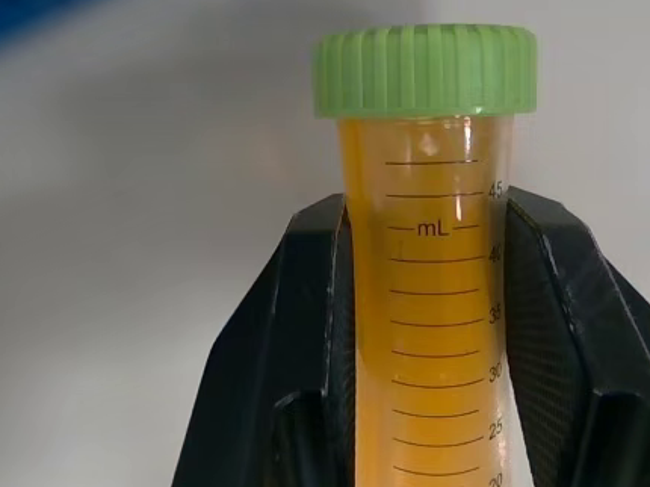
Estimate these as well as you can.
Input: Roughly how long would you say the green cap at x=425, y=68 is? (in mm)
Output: 33 mm
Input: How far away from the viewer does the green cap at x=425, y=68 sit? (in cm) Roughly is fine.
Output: 8 cm
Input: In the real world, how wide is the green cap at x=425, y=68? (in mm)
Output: 12 mm
